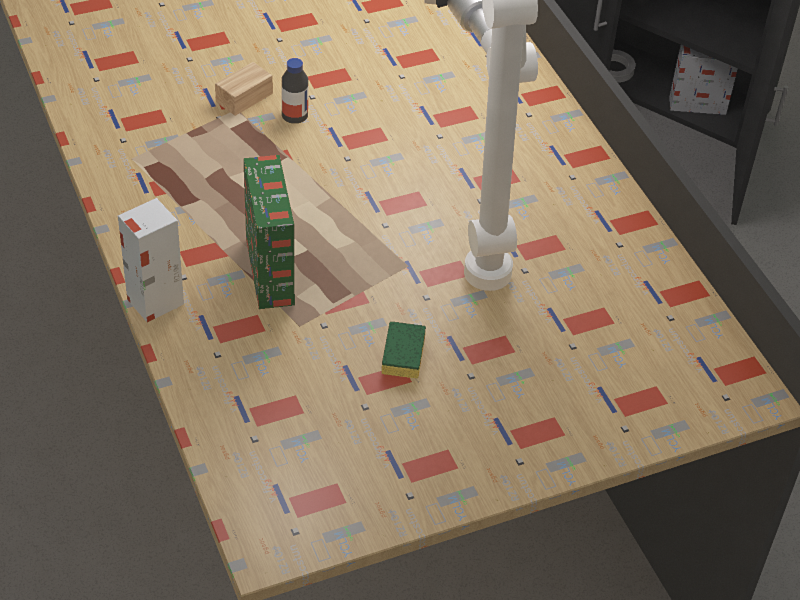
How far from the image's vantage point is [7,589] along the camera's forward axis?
10.802ft

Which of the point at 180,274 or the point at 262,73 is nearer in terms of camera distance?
the point at 180,274

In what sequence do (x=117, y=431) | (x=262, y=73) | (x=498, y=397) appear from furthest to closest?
(x=117, y=431), (x=262, y=73), (x=498, y=397)

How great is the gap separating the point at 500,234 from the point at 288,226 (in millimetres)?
368

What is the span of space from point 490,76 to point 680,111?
6.424 ft

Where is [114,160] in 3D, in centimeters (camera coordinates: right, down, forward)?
(-52.7, -25.8, 298.7)

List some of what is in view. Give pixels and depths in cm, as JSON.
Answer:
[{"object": "bottle", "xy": [294, 92], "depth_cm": 302.3}]

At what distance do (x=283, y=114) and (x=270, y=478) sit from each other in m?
0.848

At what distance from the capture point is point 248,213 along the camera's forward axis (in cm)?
274.1

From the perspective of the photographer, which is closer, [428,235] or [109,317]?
[428,235]

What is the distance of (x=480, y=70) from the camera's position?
321.4cm

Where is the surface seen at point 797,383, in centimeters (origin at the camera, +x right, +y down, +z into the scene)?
(65.1, 13.7, 264.8)

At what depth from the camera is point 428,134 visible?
10.092 feet

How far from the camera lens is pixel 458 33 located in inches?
129.59

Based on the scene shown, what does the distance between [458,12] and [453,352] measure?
1.878 ft

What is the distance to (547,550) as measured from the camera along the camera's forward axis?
3417 mm

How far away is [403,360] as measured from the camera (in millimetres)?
2649

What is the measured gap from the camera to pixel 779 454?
2.765m
